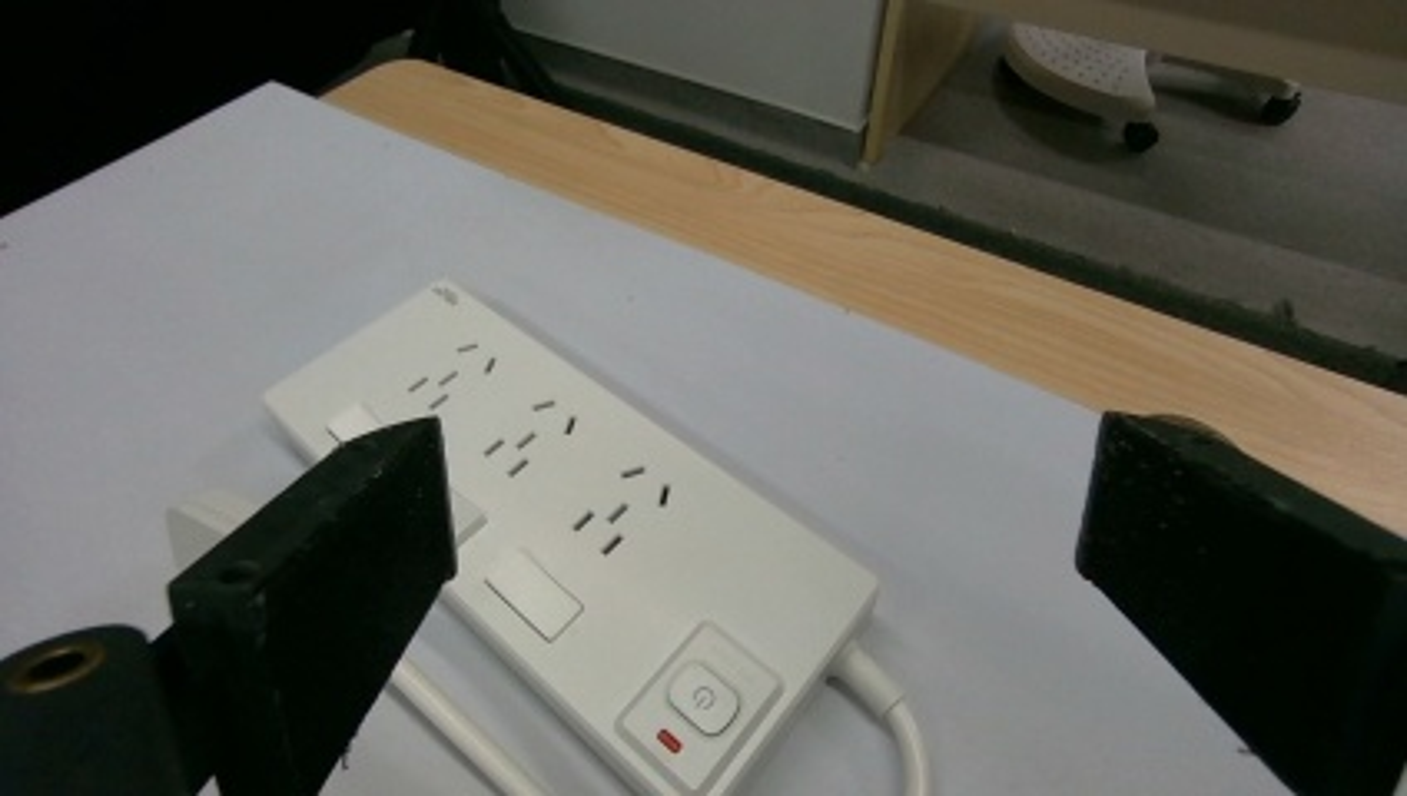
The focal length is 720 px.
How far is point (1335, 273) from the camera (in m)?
1.238
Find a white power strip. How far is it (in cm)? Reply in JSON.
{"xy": [665, 605], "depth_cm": 20.8}
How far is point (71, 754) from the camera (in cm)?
4.7
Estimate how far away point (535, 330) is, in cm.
31.5
